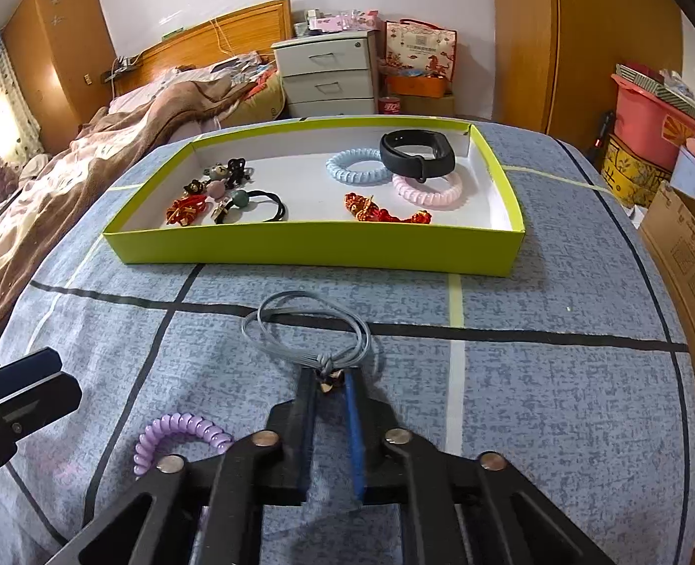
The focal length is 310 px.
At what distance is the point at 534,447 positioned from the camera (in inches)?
3.69

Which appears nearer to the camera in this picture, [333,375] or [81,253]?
[333,375]

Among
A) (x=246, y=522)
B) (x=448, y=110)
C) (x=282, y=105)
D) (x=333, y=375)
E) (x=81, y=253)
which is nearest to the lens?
(x=246, y=522)

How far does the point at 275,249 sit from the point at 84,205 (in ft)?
1.946

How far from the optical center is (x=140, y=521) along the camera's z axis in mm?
41

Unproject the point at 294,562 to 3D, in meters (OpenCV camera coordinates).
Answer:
(-0.017, 0.100, 0.074)

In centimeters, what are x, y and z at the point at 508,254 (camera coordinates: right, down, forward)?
(8.1, -1.5, 13.8)

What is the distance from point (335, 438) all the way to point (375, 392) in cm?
2.5

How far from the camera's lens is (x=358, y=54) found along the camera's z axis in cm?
95.8

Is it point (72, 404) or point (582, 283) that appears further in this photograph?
point (582, 283)

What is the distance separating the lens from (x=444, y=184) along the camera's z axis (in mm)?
208

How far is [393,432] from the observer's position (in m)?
0.077

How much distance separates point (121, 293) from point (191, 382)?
10.5 centimetres

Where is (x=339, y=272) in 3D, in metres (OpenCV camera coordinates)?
(-0.004, -0.005, 0.163)

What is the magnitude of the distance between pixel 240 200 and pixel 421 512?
214mm

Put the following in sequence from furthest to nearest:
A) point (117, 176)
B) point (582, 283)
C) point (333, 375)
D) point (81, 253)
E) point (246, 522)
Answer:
point (117, 176), point (81, 253), point (582, 283), point (333, 375), point (246, 522)

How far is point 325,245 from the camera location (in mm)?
154

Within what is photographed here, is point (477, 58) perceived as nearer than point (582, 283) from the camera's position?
No

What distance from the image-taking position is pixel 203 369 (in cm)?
13.0

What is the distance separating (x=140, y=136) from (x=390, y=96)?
43.59 inches

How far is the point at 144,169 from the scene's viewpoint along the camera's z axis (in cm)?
32.5

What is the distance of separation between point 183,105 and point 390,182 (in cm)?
80.8

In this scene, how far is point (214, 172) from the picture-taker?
0.239 metres
